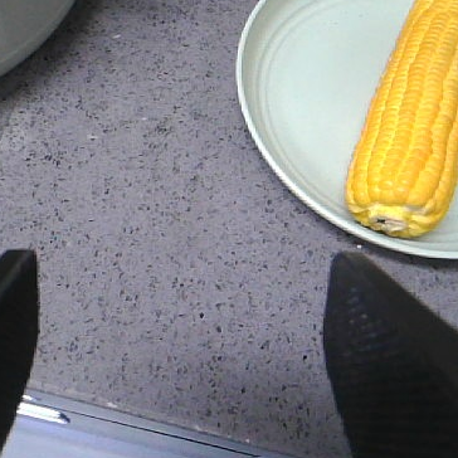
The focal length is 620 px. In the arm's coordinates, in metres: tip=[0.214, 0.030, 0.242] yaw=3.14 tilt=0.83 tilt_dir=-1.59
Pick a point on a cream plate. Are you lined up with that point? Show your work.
Cream plate: at (317, 40)
Going straight down, the gripper lands at: (171, 384)
Gap right in the image ≈ 0.085 m
Gap up in the image ≈ 0.193 m
Image right, in the arm's axes = (cos(yaw), sin(yaw)) = (cos(3.14), sin(3.14)) = (-1.000, 0.002)
Image up, in the arm's axes = (-sin(yaw), cos(yaw)) = (-0.002, -1.000)
Move = gap right · image right + gap up · image up = 0.085 · (-1.000, 0.002) + 0.193 · (-0.002, -1.000) = (-0.085, -0.193) m
Goal = tip + move = (0.214, 0.030) + (-0.085, -0.193) = (0.129, -0.163) m
Distance to move = √((-0.085)² + (-0.193)²) = 0.211 m
Lined up (within 0.02 m)? 0.211 ≥ 0.02, so no
